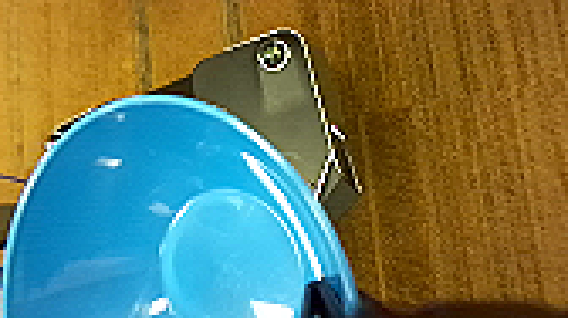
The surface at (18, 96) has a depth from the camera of 1148 mm.
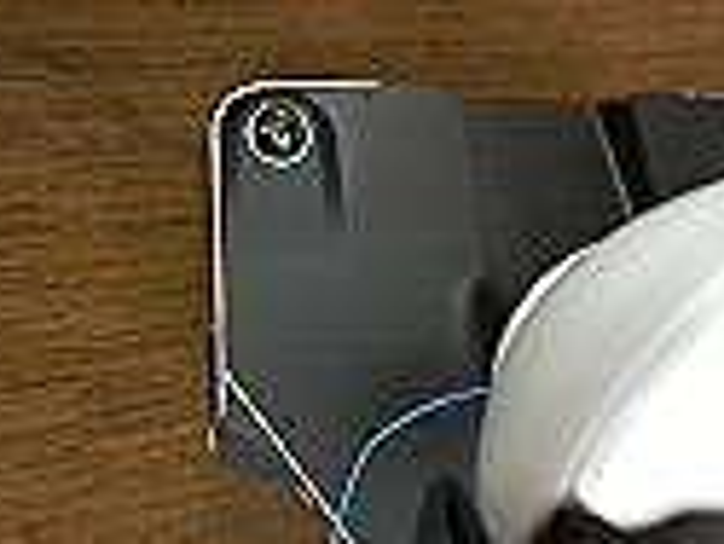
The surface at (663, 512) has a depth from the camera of 141 mm.
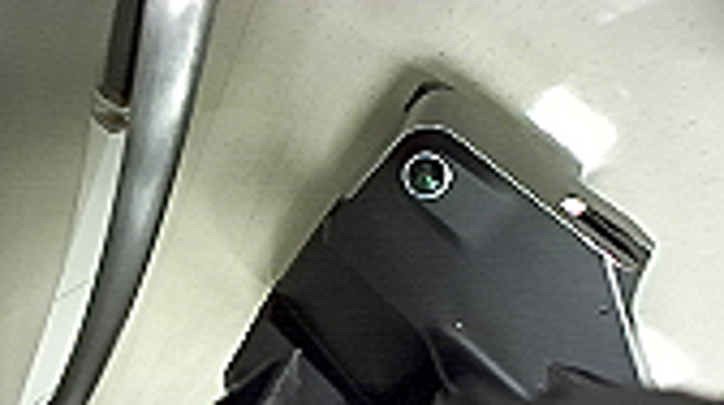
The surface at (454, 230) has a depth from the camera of 439 mm.
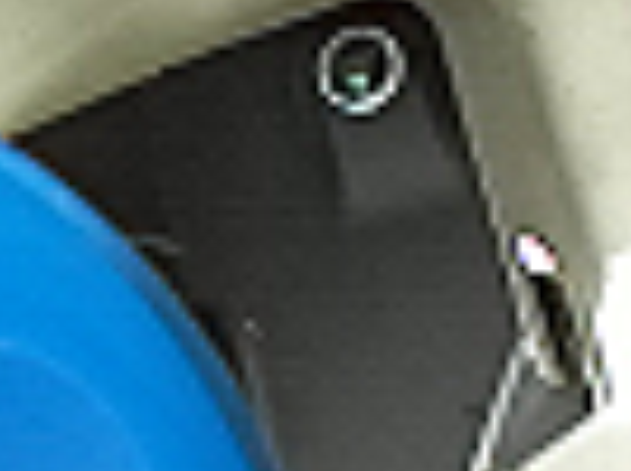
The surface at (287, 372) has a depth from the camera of 601 mm.
